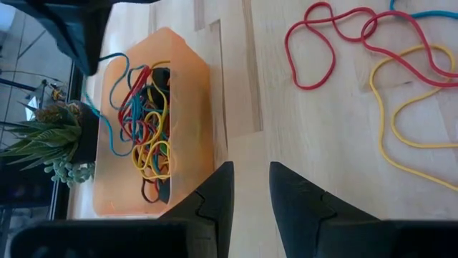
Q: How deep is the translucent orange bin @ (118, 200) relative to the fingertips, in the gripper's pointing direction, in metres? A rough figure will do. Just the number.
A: 0.13
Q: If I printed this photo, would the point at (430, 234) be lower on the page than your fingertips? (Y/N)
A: Y
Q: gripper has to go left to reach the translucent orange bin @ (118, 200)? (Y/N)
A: Y
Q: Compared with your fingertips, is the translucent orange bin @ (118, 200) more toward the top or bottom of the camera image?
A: bottom
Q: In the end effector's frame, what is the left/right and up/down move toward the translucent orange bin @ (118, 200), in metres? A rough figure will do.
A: left 0.14, down 0.11
